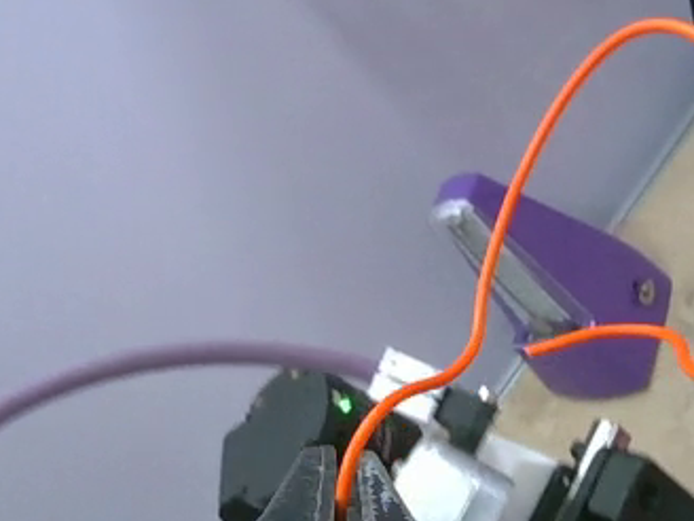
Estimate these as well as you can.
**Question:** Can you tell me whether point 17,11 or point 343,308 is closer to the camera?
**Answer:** point 17,11

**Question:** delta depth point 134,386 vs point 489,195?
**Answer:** 9.8 cm

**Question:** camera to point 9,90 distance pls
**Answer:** 59.5 cm

